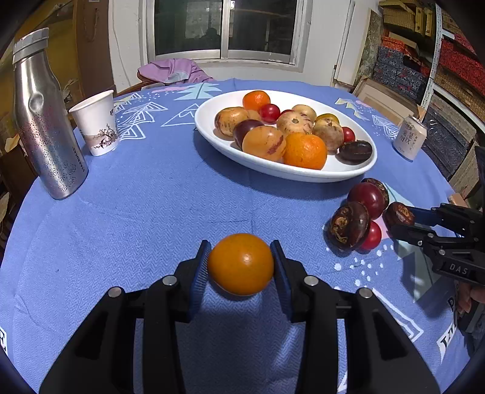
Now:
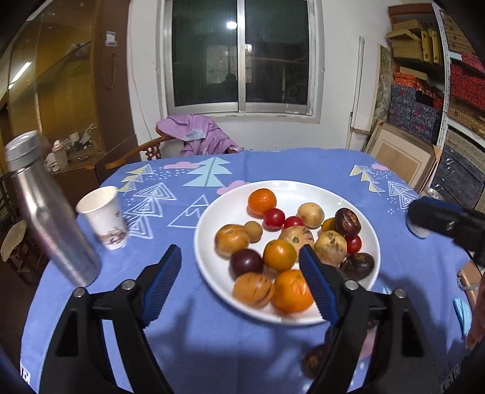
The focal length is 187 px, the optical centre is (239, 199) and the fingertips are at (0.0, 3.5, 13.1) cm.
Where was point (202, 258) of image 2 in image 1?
[206, 131]
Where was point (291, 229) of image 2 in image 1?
[289, 113]
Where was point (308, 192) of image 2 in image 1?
[301, 100]
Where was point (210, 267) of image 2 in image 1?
[215, 138]
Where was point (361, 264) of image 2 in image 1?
[361, 144]
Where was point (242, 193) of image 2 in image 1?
[236, 95]
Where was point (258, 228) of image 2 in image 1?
[256, 115]
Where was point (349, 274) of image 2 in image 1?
[351, 153]
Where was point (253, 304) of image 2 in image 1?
[265, 154]
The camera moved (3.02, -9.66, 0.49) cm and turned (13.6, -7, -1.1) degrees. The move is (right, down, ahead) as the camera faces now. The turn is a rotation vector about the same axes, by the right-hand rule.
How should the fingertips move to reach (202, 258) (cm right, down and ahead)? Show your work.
Match in image 1: (206, 131)
Lens distortion: too large to triangulate
Depth ~ 20.5 cm
Right of the camera ~ -4.3 cm
Down from the camera ~ 6.8 cm
From the fingertips = (right, down, depth) - fingertips = (-4.3, 6.8, 20.5) - (0.0, 3.5, 13.1) = (-4.3, 3.3, 7.4) cm
Between the fingers? no
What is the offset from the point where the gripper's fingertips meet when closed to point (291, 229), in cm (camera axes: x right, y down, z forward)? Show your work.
Match in image 1: (289, 113)
Lens distortion: too large to triangulate
Depth ~ 22.8 cm
Right of the camera ~ 6.5 cm
Down from the camera ~ 3.7 cm
From the fingertips = (right, down, depth) - fingertips = (6.5, 3.7, 22.8) - (0.0, 3.5, 13.1) = (6.5, 0.2, 9.7) cm
Between the fingers? no
